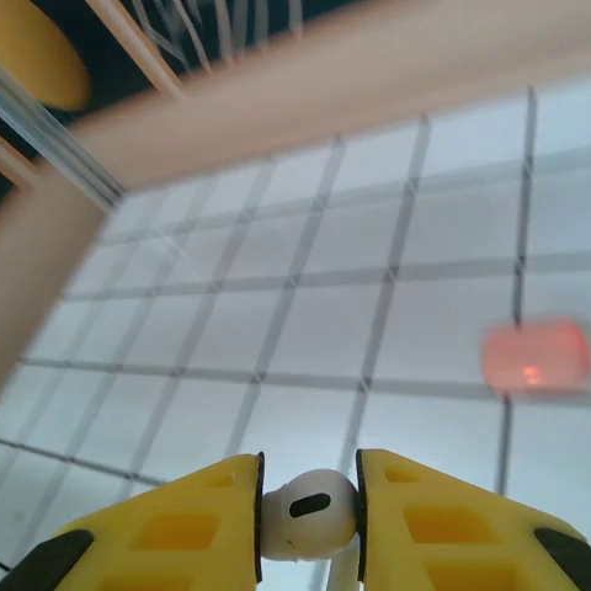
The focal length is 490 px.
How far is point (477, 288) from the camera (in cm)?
35.5
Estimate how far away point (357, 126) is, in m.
0.555
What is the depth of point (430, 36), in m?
0.467
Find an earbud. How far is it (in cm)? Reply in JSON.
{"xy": [309, 516], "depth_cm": 8.9}
